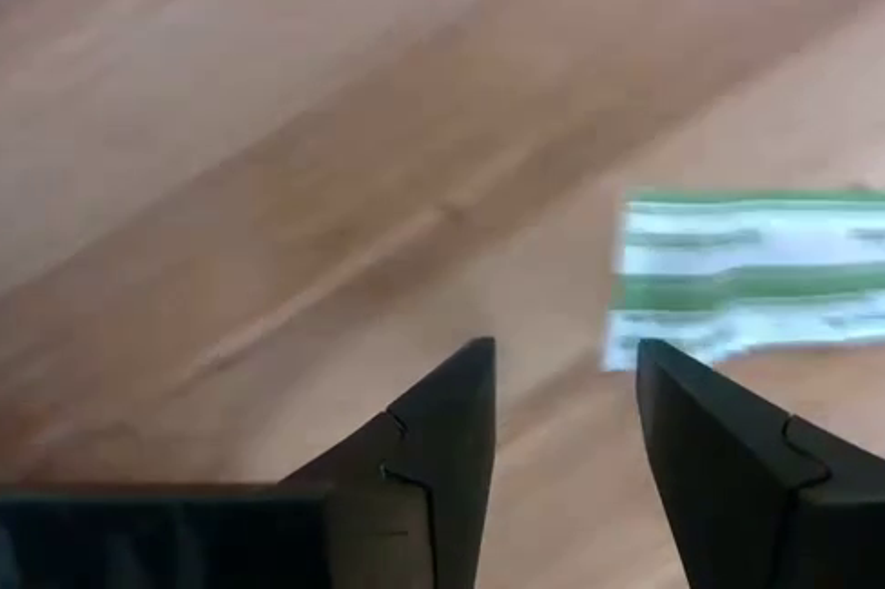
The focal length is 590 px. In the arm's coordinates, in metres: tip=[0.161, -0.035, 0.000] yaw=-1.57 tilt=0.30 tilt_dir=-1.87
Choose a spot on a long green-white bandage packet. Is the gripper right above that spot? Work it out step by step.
Long green-white bandage packet: pixel (753, 270)
Going straight down, the gripper lands at: (555, 352)
Gap right in the picture ≈ 0.042 m
Gap up in the picture ≈ 0.012 m
Picture right, in the arm's axes = (cos(yaw), sin(yaw)) = (cos(-1.57), sin(-1.57)) = (0.001, -1.000)
Picture up, in the arm's axes = (-sin(yaw), cos(yaw)) = (1.000, 0.001)
Move = gap right * picture right + gap up * picture up = 0.042 * (0.001, -1.000) + 0.012 * (1.000, 0.001) = (0.012, -0.042) m
Target = tip + move = (0.161, -0.035) + (0.012, -0.042) = (0.173, -0.077) m
Distance to move = sqrt(0.012^2 + (-0.042)^2) = 0.044 m
Lined up (within 0.02 m)? 0.044 >= 0.02, so no
